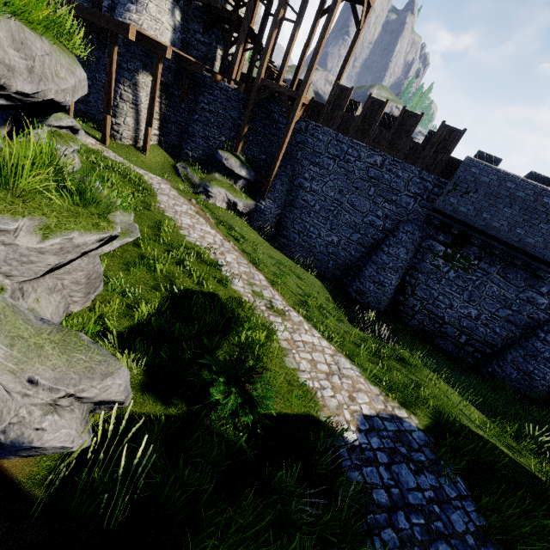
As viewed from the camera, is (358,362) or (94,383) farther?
(358,362)

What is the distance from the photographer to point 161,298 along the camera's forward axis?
22.1ft

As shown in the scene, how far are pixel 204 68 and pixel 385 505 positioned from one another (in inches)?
854

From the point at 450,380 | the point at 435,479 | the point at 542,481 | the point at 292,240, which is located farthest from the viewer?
the point at 292,240

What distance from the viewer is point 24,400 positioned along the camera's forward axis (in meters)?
2.42

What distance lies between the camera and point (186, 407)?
4.75 m

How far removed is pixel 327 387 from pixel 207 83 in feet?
63.2

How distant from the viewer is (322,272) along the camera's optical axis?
60.0ft

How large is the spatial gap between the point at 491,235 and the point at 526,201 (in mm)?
1841

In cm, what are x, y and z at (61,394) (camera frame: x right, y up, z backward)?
(-209, -117, -269)

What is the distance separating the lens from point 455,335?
15312mm

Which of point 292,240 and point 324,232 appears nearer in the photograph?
point 324,232

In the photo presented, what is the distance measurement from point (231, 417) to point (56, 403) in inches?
99.3

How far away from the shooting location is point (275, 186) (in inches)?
687

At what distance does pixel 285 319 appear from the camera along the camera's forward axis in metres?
8.11

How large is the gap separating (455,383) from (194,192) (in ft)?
53.9

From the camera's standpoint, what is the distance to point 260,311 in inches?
313

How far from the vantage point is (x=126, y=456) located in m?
3.67

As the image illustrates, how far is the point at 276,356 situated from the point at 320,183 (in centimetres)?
1299

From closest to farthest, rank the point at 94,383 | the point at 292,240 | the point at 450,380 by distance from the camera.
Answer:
1. the point at 94,383
2. the point at 450,380
3. the point at 292,240

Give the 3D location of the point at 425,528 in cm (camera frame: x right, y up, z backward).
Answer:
(253, -426, -461)

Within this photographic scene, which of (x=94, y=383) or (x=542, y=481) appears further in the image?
(x=542, y=481)

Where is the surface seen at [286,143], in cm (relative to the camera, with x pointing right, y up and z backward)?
(68, 775, -1616)
